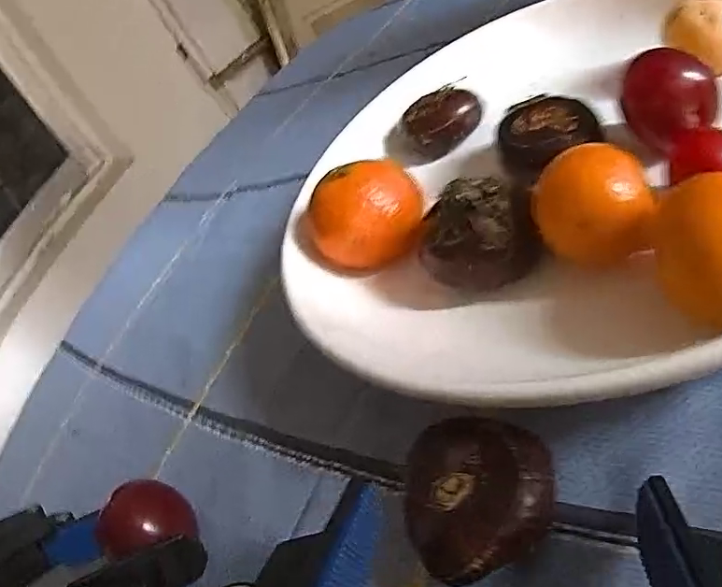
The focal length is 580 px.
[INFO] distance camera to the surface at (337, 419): 206 mm
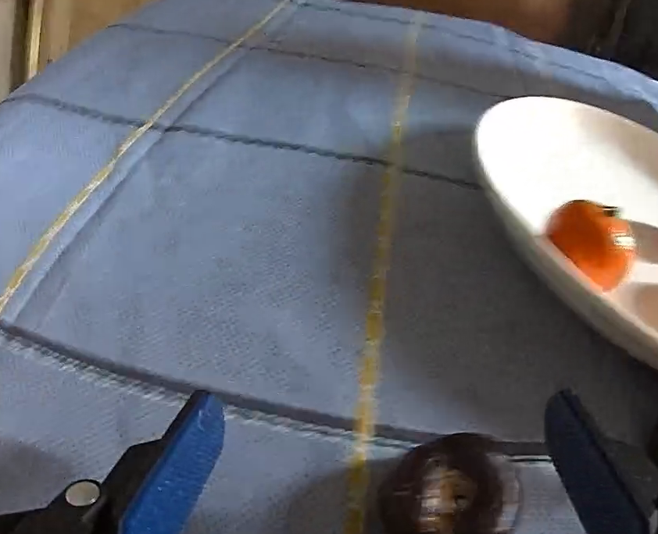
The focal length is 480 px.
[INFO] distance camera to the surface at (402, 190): 261 mm
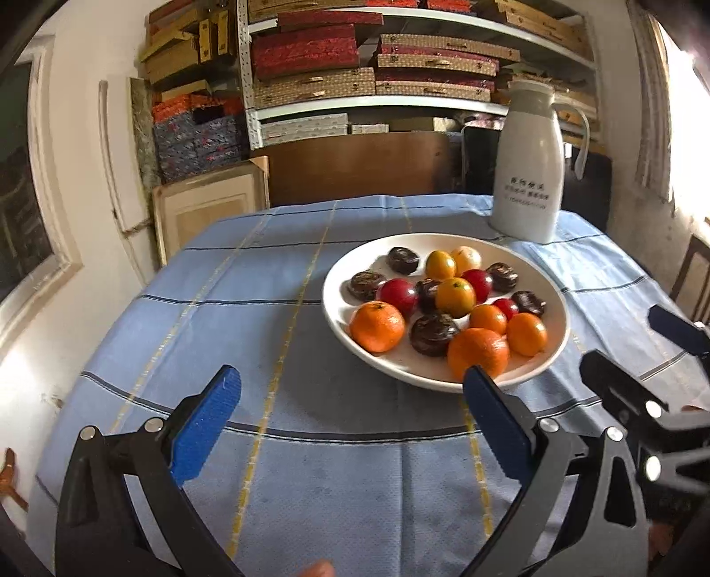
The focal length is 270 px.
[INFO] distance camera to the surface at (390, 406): 197 mm
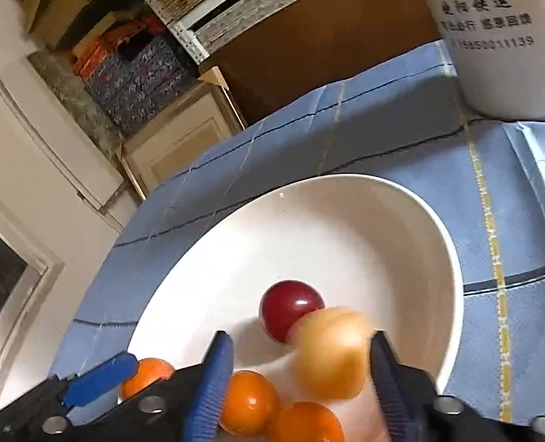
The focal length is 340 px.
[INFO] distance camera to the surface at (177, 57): 1224 mm
